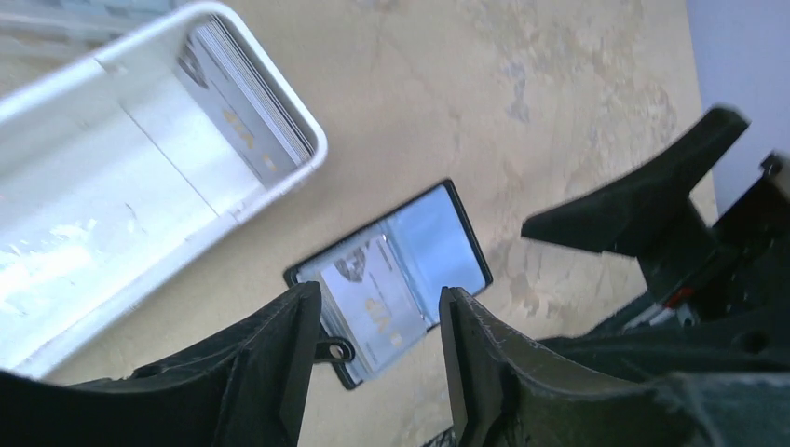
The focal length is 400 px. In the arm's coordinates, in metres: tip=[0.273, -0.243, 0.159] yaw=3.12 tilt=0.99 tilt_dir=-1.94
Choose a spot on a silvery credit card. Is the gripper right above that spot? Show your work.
Silvery credit card: pixel (369, 298)
Where the gripper would land: (290, 273)
Offset right in the image ≈ 0.053 m
Offset up in the image ≈ -0.018 m
Image right, in the arm's axes = (cos(yaw), sin(yaw)) = (cos(3.12), sin(3.12)) = (-1.000, 0.022)
Image up, in the arm's axes = (-sin(yaw), cos(yaw)) = (-0.022, -1.000)
Move = offset right × image right + offset up × image up = 0.053 × (-1.000, 0.022) + (-0.018) × (-0.022, -1.000) = (-0.053, 0.019) m
Target = tip + move = (0.273, -0.243) + (-0.053, 0.019) = (0.220, -0.224) m
Length of the move = √((-0.053)² + 0.019²) = 0.056 m
Lined up (within 0.02 m)? 0.056 ≥ 0.02, so no
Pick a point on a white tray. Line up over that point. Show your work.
White tray: pixel (127, 190)
Where the gripper would land: (290, 273)
Offset right in the image ≈ -0.096 m
Offset up in the image ≈ 0.049 m
Image right, in the arm's axes = (cos(yaw), sin(yaw)) = (cos(3.12), sin(3.12)) = (-1.000, 0.022)
Image up, in the arm's axes = (-sin(yaw), cos(yaw)) = (-0.022, -1.000)
Move = offset right × image right + offset up × image up = -0.096 × (-1.000, 0.022) + 0.049 × (-0.022, -1.000) = (0.095, -0.051) m
Target = tip + move = (0.273, -0.243) + (0.095, -0.051) = (0.368, -0.294) m
Length of the move = √(0.095² + (-0.051)²) = 0.108 m
Lined up already (within 0.02 m)? 0.108 ≥ 0.02, so no
